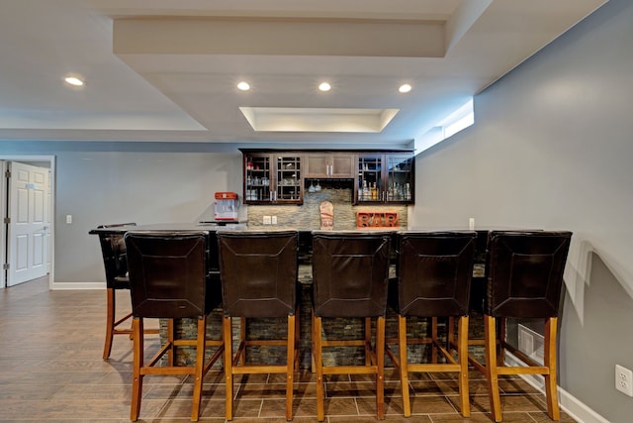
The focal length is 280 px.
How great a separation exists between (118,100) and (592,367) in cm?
470

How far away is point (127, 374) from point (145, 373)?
2.32ft

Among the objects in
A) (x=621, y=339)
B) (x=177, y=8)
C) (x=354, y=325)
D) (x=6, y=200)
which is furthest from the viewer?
(x=6, y=200)

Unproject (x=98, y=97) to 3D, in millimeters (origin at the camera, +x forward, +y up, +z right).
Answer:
(3148, 1271, -2438)

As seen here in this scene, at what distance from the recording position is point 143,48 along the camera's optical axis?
1.86 meters

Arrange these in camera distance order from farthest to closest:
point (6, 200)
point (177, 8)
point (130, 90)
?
point (6, 200) → point (130, 90) → point (177, 8)

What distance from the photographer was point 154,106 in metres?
3.46

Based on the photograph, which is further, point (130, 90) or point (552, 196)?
point (130, 90)

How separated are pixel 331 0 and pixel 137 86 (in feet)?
7.35

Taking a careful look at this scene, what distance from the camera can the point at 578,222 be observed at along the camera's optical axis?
1668 mm

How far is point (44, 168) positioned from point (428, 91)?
649 cm

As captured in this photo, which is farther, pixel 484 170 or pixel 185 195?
pixel 185 195

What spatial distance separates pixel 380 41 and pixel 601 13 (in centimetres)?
117

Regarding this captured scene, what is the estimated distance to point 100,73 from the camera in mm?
2580

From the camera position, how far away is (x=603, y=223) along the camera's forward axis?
4.99ft

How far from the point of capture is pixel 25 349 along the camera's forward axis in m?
2.50

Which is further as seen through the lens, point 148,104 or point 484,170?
point 148,104

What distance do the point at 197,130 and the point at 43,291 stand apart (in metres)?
3.45

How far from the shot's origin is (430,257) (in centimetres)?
164

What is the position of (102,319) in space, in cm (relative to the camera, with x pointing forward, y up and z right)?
(320, -122, -243)

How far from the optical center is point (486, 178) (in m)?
2.49

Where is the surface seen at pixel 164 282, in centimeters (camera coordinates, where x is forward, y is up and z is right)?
(163, -41, -88)

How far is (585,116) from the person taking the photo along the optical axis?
1.62m
